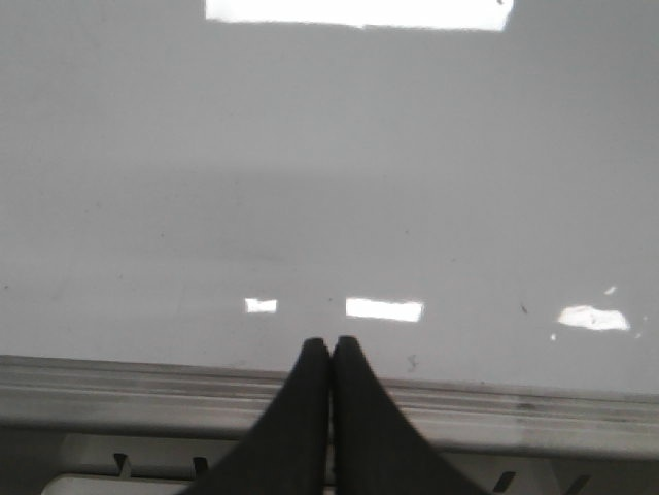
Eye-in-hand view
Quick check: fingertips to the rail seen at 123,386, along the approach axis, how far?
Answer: about 0.032 metres
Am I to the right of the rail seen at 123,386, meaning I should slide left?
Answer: yes
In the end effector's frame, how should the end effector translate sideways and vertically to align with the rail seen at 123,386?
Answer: left: 0.065 metres / down: 0.026 metres
